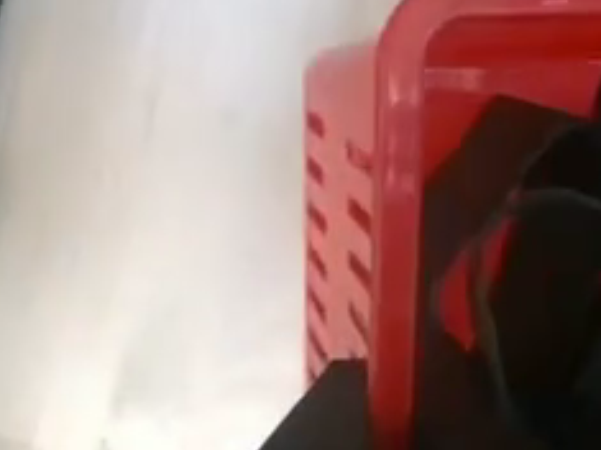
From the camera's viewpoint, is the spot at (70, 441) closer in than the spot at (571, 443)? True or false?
false

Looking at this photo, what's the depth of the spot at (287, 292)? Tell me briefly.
Somewhere near 0.200 meters.

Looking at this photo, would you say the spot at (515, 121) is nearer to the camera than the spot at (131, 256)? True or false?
true

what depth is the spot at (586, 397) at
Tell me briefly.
Roughly 0.136 meters.

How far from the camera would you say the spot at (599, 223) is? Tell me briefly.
About 0.135 meters.

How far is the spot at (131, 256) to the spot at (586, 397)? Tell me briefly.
approx 0.112 meters

